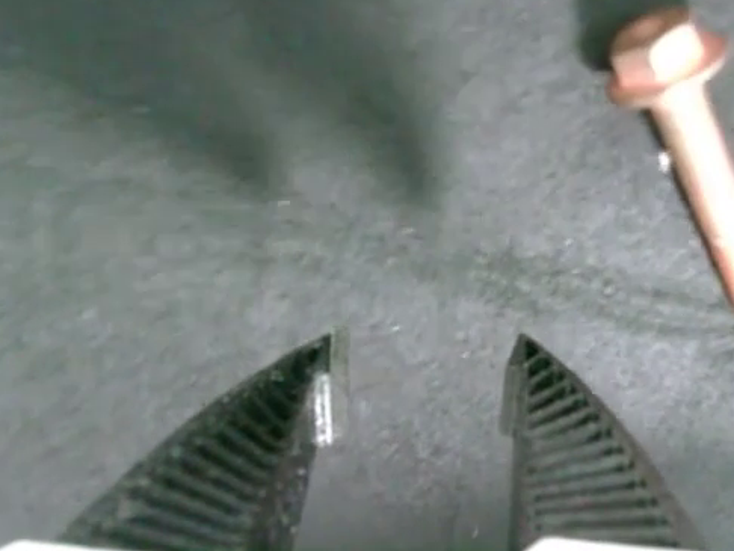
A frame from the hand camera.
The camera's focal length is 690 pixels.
measured distance the point at column 206, row 246 to the point at column 299, row 110 (cm) ... 4
range the point at column 438, row 458 to the point at column 600, row 129 (cm) ... 9
the point at column 438, row 458 or the point at column 600, row 129 farther away ... point at column 438, row 458
range the point at column 109, row 163 to the point at column 459, row 518 (cm) ... 13
range to the point at column 459, row 518 (cm) ... 19
the point at column 206, row 246 depth value (cm) ... 15
